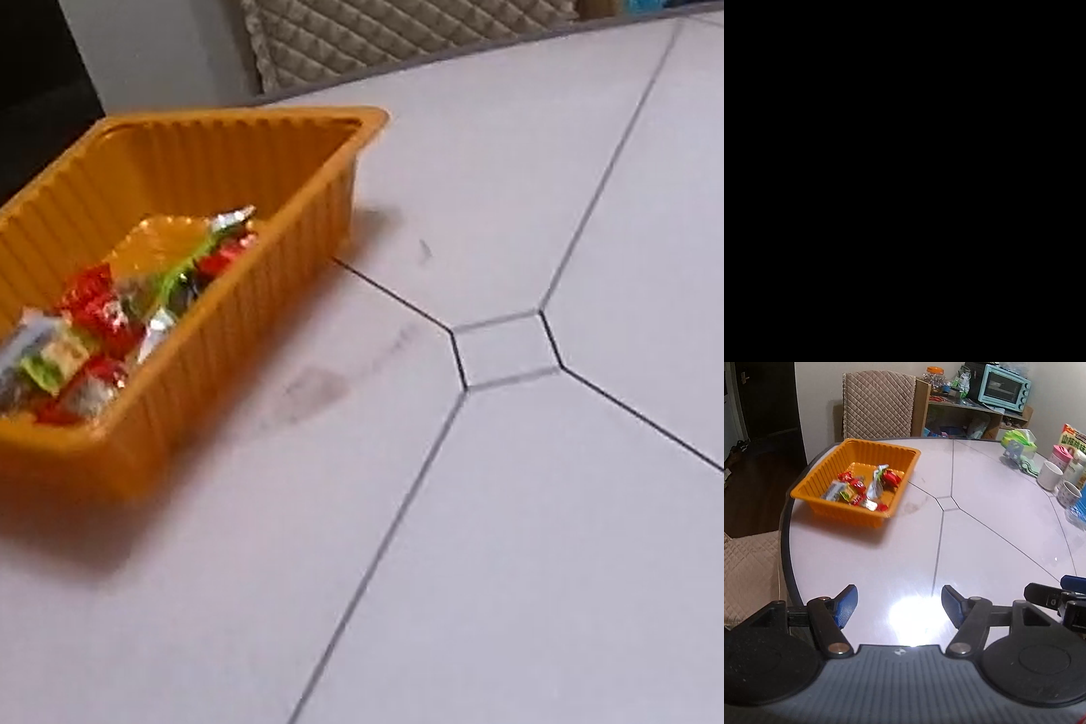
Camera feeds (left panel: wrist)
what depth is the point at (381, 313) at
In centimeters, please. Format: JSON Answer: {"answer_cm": 51.8}
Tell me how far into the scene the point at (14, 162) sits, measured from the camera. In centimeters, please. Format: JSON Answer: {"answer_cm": 279.8}
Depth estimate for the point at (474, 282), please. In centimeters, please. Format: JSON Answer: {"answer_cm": 52.1}
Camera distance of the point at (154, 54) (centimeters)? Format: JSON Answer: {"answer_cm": 158.1}
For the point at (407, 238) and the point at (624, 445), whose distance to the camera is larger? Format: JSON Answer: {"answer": "point at (407, 238)"}
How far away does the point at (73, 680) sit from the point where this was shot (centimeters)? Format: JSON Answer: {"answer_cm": 38.4}
